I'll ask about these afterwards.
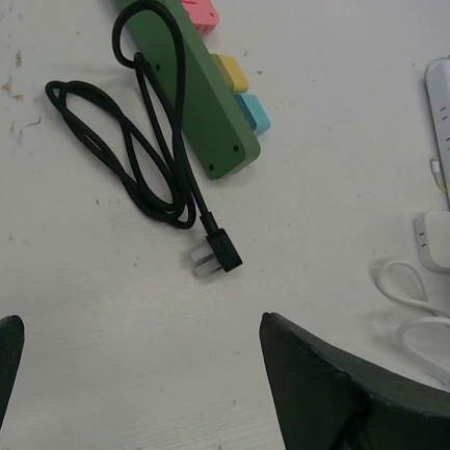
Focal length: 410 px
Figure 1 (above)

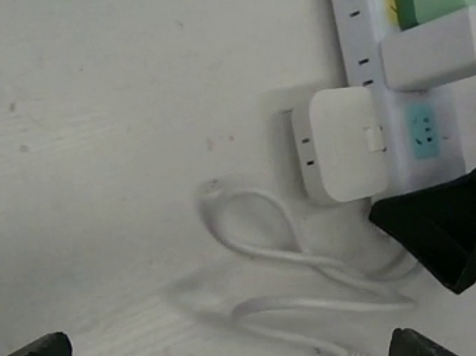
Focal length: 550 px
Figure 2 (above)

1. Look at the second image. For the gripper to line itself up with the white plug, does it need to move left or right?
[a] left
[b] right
b
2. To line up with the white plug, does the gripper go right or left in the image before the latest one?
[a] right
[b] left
a
